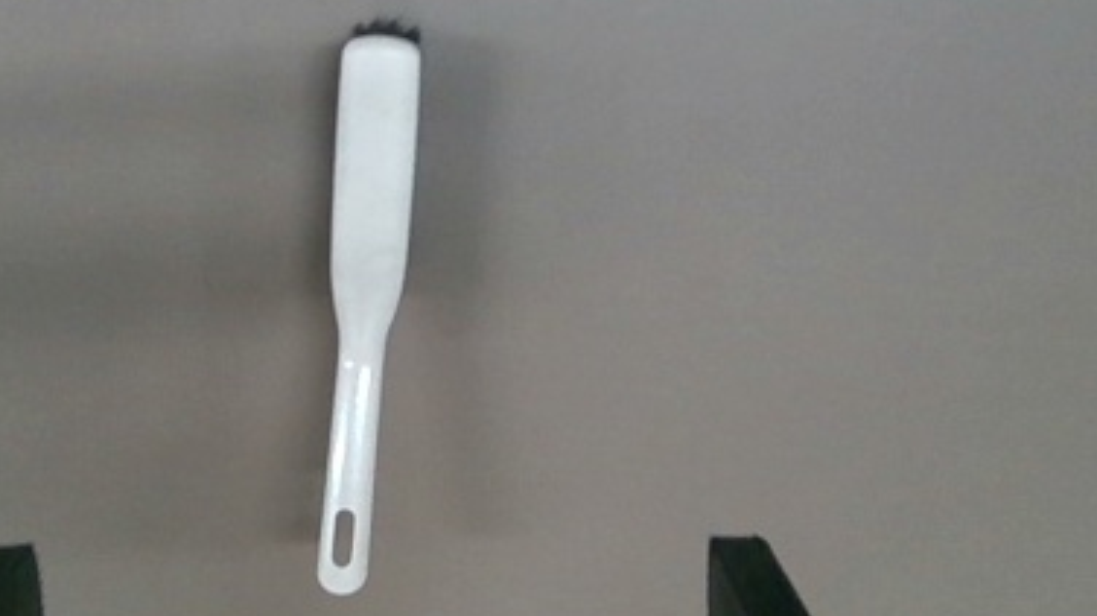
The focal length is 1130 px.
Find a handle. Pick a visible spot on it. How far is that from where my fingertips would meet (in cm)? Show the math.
Where the fingertips would meet: pixel (376, 559), depth ≈ 16.4 cm
Handle: pixel (357, 383), depth ≈ 56.4 cm
Ahead = object depth - fingertip depth = 56.4 - 16.4 = 40.0 cm
Right of the fingertips ≈ -3.6 cm
Down from the fingertips ≈ 5.8 cm
Straight-line distance = sqrt(ahead^2 + right^2 + down^2) = sqrt(40.0^2 + (-3.6)^2 + 5.8^2) = 40.6 cm
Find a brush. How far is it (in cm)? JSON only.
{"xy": [374, 129], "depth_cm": 55.1}
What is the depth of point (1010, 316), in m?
0.617
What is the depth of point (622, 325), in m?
0.620
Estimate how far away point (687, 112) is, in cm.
59.8
